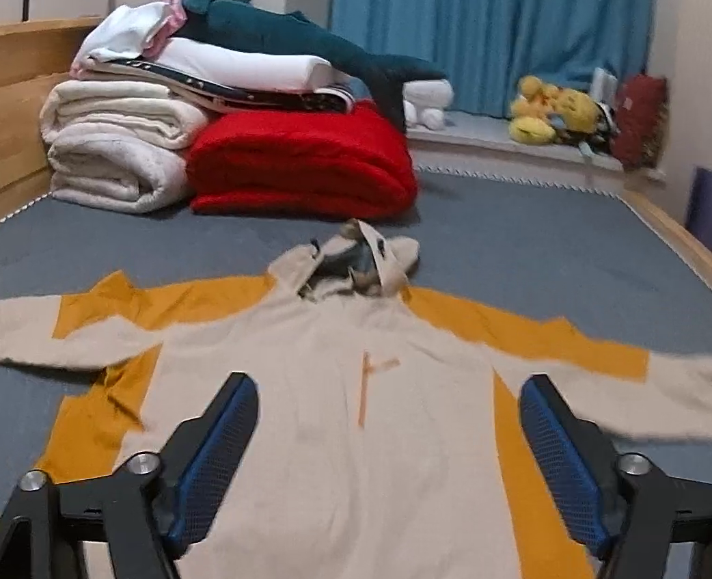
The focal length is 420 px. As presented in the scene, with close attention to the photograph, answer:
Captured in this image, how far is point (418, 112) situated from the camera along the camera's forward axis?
1.435m

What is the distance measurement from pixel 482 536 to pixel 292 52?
1.168 meters

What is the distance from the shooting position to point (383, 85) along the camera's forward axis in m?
1.033

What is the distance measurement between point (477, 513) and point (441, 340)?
30.1 centimetres

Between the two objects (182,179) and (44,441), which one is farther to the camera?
(182,179)

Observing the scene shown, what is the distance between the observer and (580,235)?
1.037m

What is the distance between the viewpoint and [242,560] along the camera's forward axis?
30.9 centimetres

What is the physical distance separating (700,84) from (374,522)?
1.684 meters

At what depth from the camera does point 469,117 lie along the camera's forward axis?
1833 mm

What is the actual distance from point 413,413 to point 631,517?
1.518ft

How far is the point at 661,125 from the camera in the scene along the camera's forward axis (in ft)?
3.821

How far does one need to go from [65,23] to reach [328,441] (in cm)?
153.0

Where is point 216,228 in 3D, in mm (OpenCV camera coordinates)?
(-341, -144, 986)

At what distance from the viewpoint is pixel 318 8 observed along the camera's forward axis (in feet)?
5.238

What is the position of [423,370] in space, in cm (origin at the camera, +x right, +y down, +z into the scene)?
(9.4, 11.3, 57.9)

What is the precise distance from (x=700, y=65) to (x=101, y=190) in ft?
6.771

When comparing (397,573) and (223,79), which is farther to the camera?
(223,79)

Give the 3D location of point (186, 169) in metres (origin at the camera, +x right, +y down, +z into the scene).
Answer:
(-0.442, -0.302, 1.002)

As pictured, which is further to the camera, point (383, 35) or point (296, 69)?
point (383, 35)

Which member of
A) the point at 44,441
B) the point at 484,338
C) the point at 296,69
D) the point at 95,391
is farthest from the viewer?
the point at 296,69

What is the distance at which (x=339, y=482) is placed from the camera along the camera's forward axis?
16.18 inches

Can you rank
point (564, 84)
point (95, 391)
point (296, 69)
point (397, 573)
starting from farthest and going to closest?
1. point (564, 84)
2. point (296, 69)
3. point (95, 391)
4. point (397, 573)

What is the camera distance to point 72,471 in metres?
0.371
